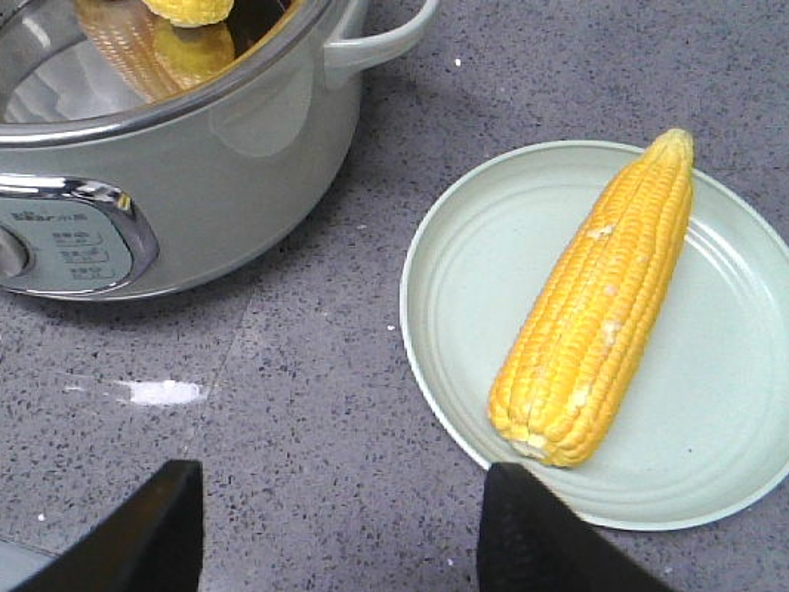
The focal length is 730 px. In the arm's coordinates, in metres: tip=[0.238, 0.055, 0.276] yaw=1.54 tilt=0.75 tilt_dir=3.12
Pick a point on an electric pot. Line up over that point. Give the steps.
Electric pot: at (216, 165)
Going straight down, the gripper lands at: (343, 582)
Gap right in the image: about -0.052 m
Gap up in the image: about 0.148 m
Image right, in the arm's axes = (cos(yaw), sin(yaw)) = (cos(1.54), sin(1.54)) = (0.031, 1.000)
Image up, in the arm's axes = (-sin(yaw), cos(yaw)) = (-1.000, 0.031)
Move = gap right * image right + gap up * image up = -0.052 * (0.031, 1.000) + 0.148 * (-1.000, 0.031) = (-0.150, -0.047) m
Target = tip + move = (0.238, 0.055) + (-0.150, -0.047) = (0.088, 0.008) m
Length of the move = sqrt((-0.150)^2 + (-0.047)^2) = 0.157 m
Lined up before moving (within 0.02 m)? 0.157 >= 0.02, so no
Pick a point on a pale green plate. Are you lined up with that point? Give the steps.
Pale green plate: at (748, 401)
Going straight down, the gripper lands at: (343, 582)
Gap right in the image: about 0.188 m
Gap up in the image: about 0.083 m
Image right, in the arm's axes = (cos(yaw), sin(yaw)) = (cos(1.54), sin(1.54)) = (0.031, 1.000)
Image up, in the arm's axes = (-sin(yaw), cos(yaw)) = (-1.000, 0.031)
Move = gap right * image right + gap up * image up = 0.188 * (0.031, 1.000) + 0.083 * (-1.000, 0.031) = (-0.077, 0.191) m
Target = tip + move = (0.238, 0.055) + (-0.077, 0.191) = (0.161, 0.246) m
Length of the move = sqrt((-0.077)^2 + 0.191^2) = 0.206 m
Lined up (within 0.02 m)? 0.206 >= 0.02, so no
